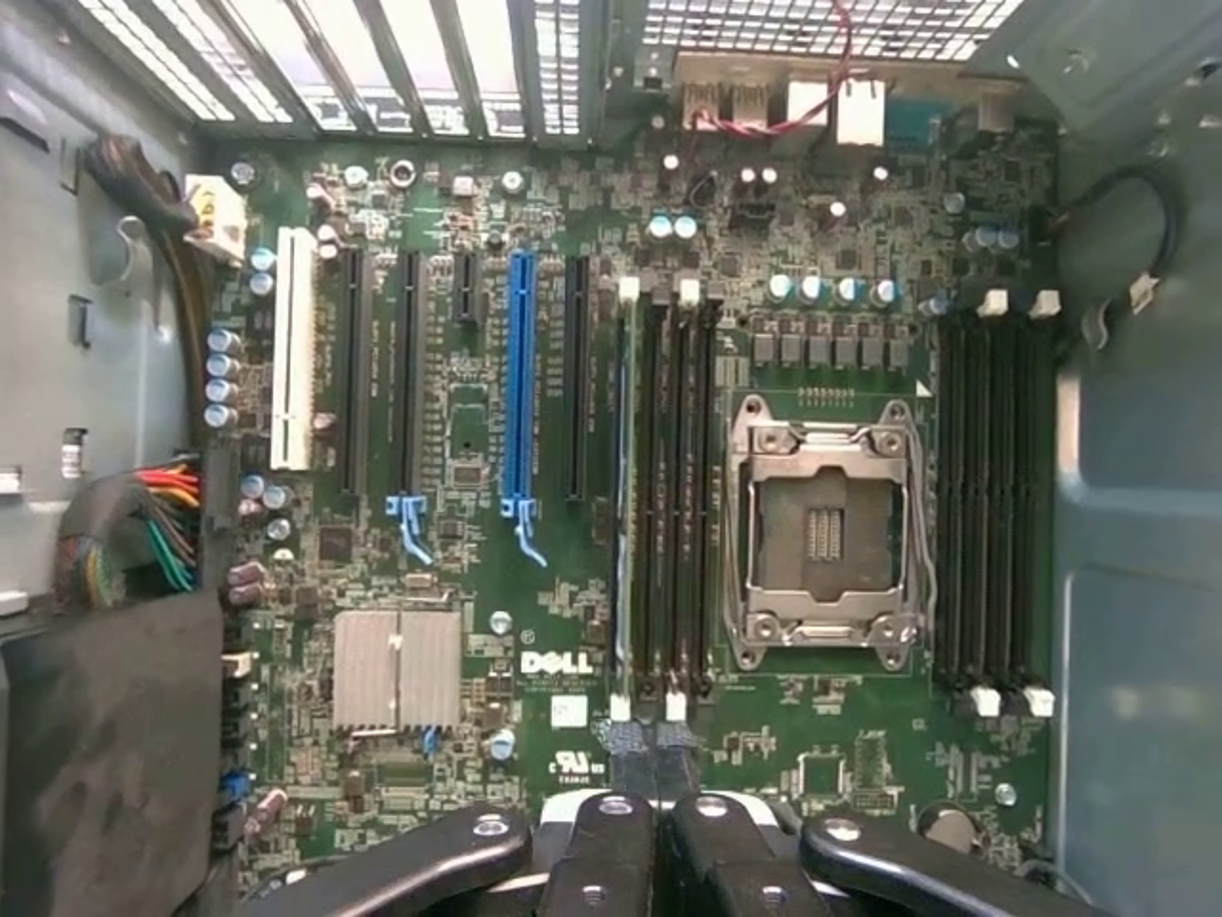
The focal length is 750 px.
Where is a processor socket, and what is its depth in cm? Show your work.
Pixel: (816, 491)
Opposite edges: (821, 423), (821, 646)
Span in pixels = 646 - 423 = 223 px
Actual span ≈ 8.4 cm
Depth = focal length * actual span / span in pixels = 750 * 8.4 / 223 = 28.3 cm
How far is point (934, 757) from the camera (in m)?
0.29
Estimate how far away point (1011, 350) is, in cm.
29.0
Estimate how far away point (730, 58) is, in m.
0.25
